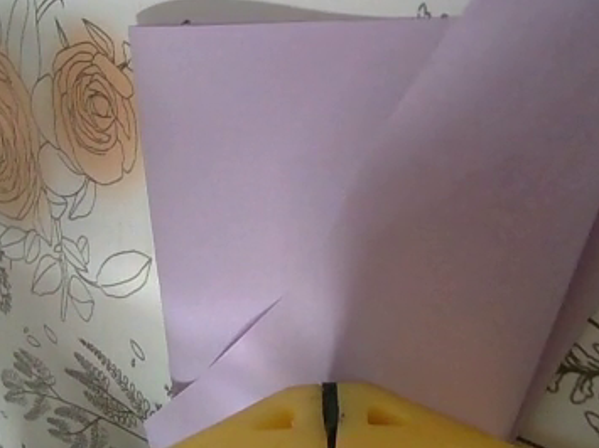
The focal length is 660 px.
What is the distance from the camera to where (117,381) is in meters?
0.140

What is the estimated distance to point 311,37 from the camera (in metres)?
0.081

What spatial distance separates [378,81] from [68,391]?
4.55 inches

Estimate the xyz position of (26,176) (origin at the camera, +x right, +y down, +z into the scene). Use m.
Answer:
(-0.058, -0.010, 0.142)

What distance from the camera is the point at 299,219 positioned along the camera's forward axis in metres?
0.090

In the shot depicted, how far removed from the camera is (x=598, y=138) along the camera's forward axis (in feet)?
0.202

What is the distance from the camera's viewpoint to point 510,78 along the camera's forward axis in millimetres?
65

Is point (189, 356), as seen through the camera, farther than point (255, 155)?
Yes

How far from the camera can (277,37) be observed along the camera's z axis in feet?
0.276

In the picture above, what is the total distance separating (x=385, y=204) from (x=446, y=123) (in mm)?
13

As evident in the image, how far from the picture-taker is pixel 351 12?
7.7 centimetres

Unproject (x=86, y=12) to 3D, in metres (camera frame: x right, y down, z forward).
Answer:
(-0.036, -0.036, 0.111)

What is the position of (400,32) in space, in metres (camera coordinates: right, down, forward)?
(0.011, -0.022, 0.073)

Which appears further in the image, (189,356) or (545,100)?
(189,356)

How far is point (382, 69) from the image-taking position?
7.6 cm

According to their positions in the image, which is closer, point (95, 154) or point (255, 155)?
point (255, 155)

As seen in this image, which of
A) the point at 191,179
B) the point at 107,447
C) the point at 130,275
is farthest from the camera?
the point at 107,447

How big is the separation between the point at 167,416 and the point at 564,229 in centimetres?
8.7

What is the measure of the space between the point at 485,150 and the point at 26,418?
0.153 m

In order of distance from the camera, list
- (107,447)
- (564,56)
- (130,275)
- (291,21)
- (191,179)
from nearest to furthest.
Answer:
(564,56) < (291,21) < (191,179) < (130,275) < (107,447)

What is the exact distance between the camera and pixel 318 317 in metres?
0.092

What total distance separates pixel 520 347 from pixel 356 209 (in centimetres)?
2.5

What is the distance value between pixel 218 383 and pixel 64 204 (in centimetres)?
5.0
